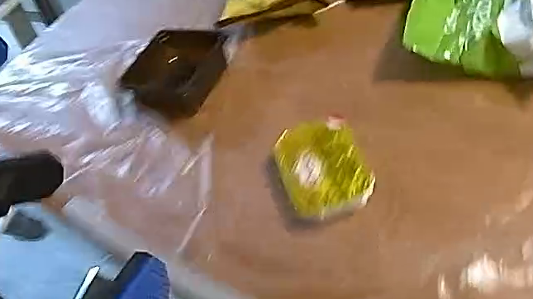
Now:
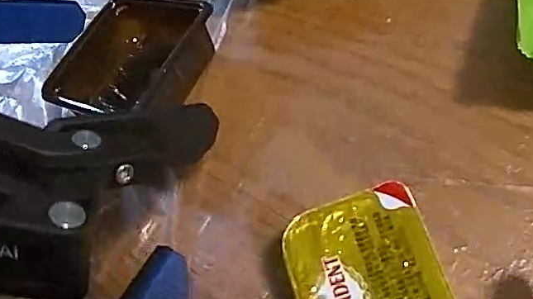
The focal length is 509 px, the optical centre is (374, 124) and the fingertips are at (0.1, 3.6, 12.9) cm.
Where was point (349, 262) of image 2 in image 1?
[313, 153]
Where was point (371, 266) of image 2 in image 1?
[324, 155]
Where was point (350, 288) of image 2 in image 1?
[313, 165]
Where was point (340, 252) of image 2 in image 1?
[308, 148]
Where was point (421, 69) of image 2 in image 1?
[356, 65]
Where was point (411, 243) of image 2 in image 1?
[345, 141]
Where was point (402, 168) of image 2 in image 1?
[344, 114]
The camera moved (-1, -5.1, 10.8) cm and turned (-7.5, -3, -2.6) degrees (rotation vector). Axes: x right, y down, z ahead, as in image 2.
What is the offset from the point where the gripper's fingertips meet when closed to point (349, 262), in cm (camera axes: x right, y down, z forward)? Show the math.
Same point in image 1: (313, 153)
Lens distortion: small
Corrected for the turn = (313, 153) rotated by (7.5, 3, 2.6) degrees = (340, 84)
Shift in y = 84 - 262 = -178 px
Pixels from centre = 84 - 124 = -40 px
Depth = (focal length * move down - pixels from centre * move ahead) / shift = (509 * (-5.1) - (-40) * 10.8) / (-178) = (-2595.9 - (-432)) / (-178) = -2163.9 / (-178) = 12.2 cm
Right of the camera = (x - centre x) * depth / focal length = (349 - 374) * 12.2 / 509 = -0.6 cm
Down from the camera = (y - centre y) * depth / focal length = (262 - 124) * 12.2 / 509 = 3.3 cm
From the fingertips = (right, down, depth) - fingertips = (-0.6, 3.3, 12.2) - (0.1, 3.6, 12.9) = (-0.7, -0.3, -0.7) cm
Between the fingers? yes
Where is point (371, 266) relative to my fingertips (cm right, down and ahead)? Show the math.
Same point in image 1: (324, 155)
Lens distortion: small
Corrected for the turn = (324, 155) rotated by (7.5, 3, 2.6) degrees = (351, 87)
Shift in y = 87 - 266 = -179 px
Pixels from centre = 87 - 124 = -37 px
Depth = (focal length * move down - pixels from centre * move ahead) / shift = (509 * (-5.1) - (-37) * 10.8) / (-179) = (-2595.9 - (-399.6)) / (-179) = -2196.3 / (-179) = 12.3 cm
Right of the camera = (x - centre x) * depth / focal length = (371 - 374) * 12.3 / 509 = -0.1 cm
Down from the camera = (y - centre y) * depth / focal length = (266 - 124) * 12.3 / 509 = 3.4 cm
From the fingertips = (right, down, depth) - fingertips = (-0.1, 3.4, 12.3) - (0.1, 3.6, 12.9) = (-0.2, -0.2, -0.6) cm
Between the fingers? yes
